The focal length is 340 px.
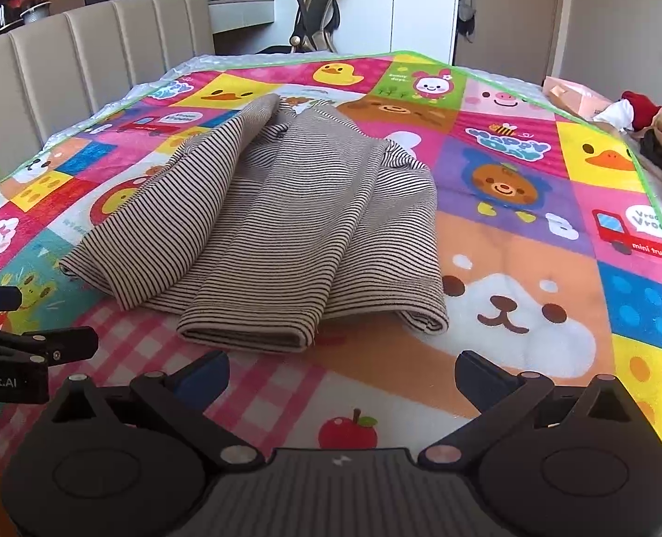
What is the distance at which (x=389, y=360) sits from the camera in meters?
0.207

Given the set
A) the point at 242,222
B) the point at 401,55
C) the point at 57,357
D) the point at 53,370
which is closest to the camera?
the point at 57,357

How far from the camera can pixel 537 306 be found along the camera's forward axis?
0.234 meters

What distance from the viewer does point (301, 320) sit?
0.615ft

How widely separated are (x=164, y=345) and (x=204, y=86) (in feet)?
2.366

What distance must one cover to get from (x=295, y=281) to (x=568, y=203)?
0.350 m

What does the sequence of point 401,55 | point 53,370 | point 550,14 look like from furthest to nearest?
1. point 550,14
2. point 401,55
3. point 53,370

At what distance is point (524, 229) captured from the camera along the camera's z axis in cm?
30.2

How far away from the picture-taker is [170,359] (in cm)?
19.9

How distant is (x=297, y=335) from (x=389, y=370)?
0.202 ft

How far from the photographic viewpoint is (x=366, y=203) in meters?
0.286

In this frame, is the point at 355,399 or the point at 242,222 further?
the point at 242,222

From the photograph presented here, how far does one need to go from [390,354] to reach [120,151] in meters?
0.507

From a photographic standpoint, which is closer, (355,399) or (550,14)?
(355,399)

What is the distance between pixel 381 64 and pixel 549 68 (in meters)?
2.314

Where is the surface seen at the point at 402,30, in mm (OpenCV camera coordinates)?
(427, -1462, 1739)

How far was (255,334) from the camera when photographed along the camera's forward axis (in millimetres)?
195

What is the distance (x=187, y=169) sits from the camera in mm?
268

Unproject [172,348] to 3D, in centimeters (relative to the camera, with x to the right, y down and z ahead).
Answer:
(-10.4, 5.2, 20.5)

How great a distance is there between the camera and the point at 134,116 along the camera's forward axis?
22.87 inches

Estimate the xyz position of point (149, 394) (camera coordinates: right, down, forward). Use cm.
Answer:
(-4.6, 3.1, 7.5)

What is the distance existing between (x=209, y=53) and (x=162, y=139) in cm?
101.5

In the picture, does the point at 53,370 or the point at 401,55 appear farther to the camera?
the point at 401,55
